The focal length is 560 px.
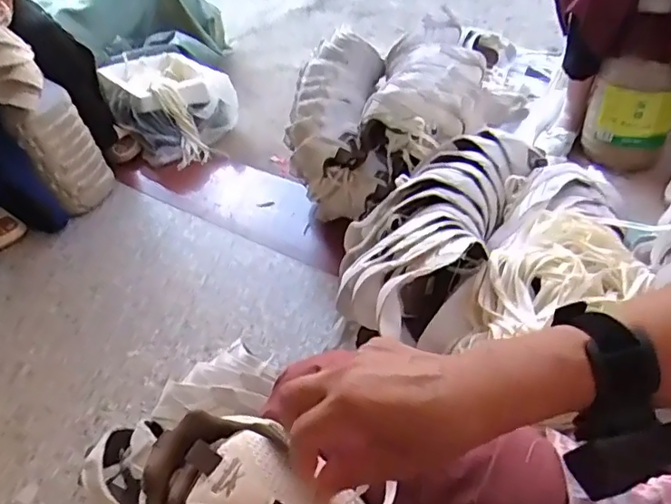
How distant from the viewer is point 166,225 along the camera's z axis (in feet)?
4.584

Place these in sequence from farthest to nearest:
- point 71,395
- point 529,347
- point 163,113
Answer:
point 163,113
point 71,395
point 529,347

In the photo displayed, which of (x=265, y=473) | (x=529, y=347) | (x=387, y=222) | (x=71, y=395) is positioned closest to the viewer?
(x=529, y=347)

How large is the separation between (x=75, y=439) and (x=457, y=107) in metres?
0.899

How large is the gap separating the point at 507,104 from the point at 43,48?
49.62 inches

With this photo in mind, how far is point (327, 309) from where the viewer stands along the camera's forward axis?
1080 mm

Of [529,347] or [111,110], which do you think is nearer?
[529,347]

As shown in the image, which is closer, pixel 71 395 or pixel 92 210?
pixel 71 395

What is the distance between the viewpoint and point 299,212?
128.3 cm

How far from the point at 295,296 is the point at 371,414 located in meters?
0.817

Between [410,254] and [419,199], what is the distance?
0.147m

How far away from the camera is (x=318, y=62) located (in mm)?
1180

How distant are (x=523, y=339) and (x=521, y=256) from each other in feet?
1.395

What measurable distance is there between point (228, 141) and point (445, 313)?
108.2 centimetres

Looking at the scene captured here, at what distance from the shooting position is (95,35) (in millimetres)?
1922

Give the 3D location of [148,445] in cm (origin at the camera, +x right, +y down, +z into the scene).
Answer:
(-26.8, 27.7, 79.9)

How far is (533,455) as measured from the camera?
0.394 metres

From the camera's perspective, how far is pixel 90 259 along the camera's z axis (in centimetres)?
136.2

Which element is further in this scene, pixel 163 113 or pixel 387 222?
pixel 163 113

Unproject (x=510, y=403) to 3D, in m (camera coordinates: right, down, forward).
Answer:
(0.098, 0.085, 0.311)

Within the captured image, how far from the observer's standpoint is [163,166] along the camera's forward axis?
1.580m

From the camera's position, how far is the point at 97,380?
3.353 ft

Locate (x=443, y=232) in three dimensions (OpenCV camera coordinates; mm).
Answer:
(152, -27, 783)
